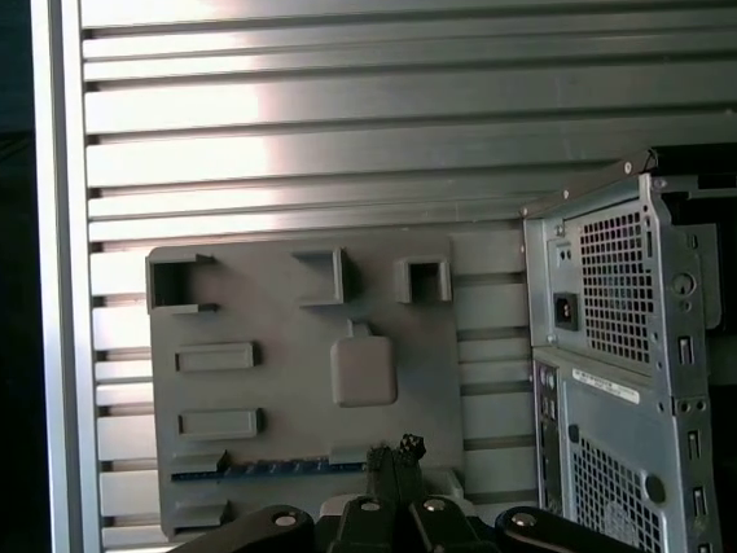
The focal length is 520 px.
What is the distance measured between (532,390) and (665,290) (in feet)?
0.615

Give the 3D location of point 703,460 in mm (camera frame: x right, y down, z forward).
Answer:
(135, 74, 207)

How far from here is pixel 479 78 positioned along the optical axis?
0.381 m

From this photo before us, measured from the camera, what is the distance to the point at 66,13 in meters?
0.375

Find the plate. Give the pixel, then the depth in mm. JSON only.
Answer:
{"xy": [285, 378], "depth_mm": 366}

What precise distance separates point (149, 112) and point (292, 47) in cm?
11.6

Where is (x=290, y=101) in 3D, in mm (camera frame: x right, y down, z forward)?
(-57, -130, 377)

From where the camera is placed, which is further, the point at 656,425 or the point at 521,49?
the point at 521,49

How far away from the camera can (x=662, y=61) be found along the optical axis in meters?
0.385

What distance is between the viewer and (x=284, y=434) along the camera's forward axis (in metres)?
0.366

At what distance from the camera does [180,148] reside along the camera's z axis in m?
0.375

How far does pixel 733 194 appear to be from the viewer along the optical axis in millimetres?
213

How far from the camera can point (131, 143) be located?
1.229 ft

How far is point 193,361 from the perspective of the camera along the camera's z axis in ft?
1.168

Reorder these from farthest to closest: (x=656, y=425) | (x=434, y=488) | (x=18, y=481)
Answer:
1. (x=18, y=481)
2. (x=434, y=488)
3. (x=656, y=425)

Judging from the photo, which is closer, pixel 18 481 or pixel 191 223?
pixel 191 223

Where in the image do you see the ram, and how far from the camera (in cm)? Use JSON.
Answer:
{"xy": [271, 466], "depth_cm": 35.5}

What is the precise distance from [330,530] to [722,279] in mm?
191

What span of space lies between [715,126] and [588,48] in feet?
0.368
